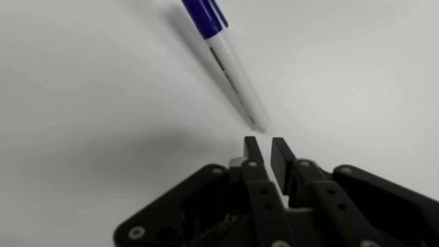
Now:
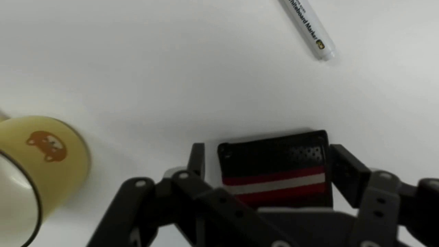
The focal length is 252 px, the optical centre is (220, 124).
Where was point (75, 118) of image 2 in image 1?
out of view
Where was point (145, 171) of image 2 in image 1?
out of view
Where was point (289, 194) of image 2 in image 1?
out of view
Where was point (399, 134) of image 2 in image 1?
hidden
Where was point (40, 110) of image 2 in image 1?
out of view
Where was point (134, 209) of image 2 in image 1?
on the gripper
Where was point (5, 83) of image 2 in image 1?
out of view
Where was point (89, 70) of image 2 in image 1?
out of view
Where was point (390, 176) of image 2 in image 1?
on the gripper
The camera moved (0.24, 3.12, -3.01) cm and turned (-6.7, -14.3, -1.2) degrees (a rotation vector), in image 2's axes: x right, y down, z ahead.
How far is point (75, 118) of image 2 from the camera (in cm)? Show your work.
Same point in image 1: out of view, so can't triangulate
Depth ≈ 24.6 cm
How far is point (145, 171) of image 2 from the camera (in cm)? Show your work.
Same point in image 1: out of view, so can't triangulate
Depth ≈ 26.6 cm
